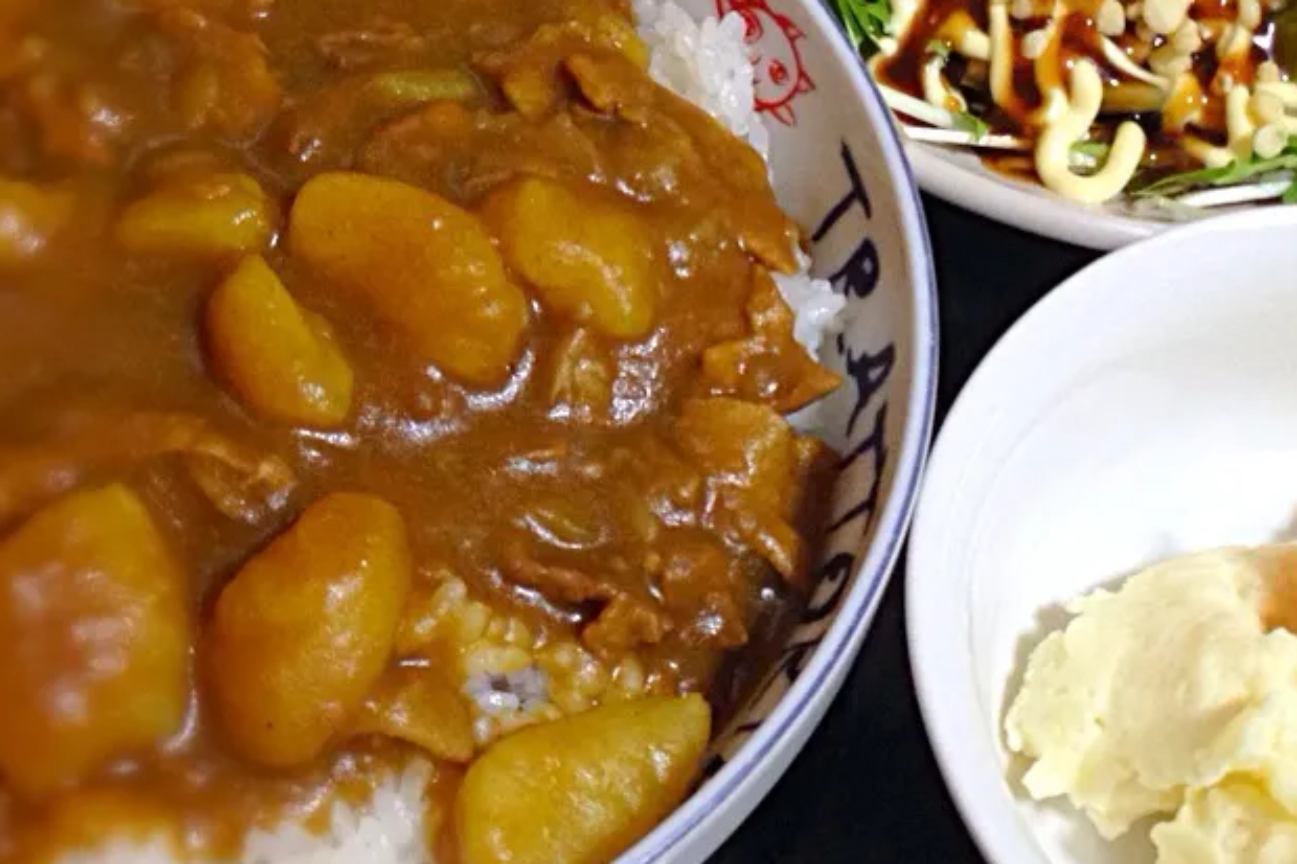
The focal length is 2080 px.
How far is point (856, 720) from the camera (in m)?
0.406
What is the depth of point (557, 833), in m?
0.341
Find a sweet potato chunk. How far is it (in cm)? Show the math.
Pixel: (65, 643)
Endpoints: (3, 775), (137, 496)
Span in the image = √((137 − 3)² + (775 − 496)²) = 310 px
Physical span ≈ 4.6 cm
Depth = focal length × physical span / span in the image = 2080 × 4.6 / 310 = 30.9 cm
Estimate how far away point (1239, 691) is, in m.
0.345
